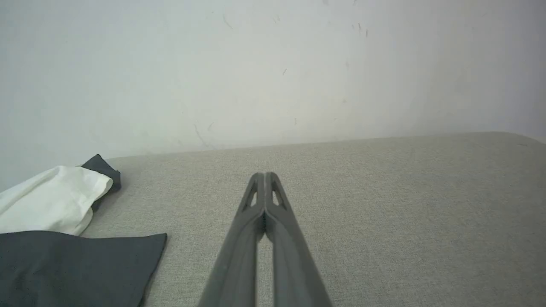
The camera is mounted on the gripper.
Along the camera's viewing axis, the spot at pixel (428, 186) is 29.8 cm out.
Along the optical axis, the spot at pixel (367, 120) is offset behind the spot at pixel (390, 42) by 10.9 cm.
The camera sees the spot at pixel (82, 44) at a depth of 42.4 cm.
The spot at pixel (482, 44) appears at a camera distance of 46.4 cm.
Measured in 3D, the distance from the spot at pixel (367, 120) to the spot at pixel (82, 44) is 68.9 cm.
